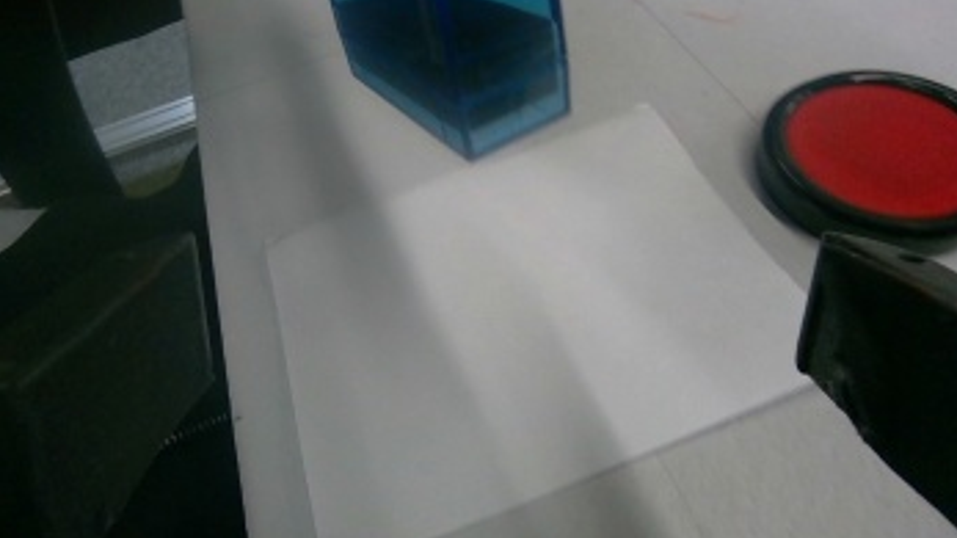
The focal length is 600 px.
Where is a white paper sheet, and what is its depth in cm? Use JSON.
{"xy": [541, 315], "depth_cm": 18.1}
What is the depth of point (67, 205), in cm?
31.1
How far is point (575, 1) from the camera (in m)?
0.27
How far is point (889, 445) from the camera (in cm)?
7.8
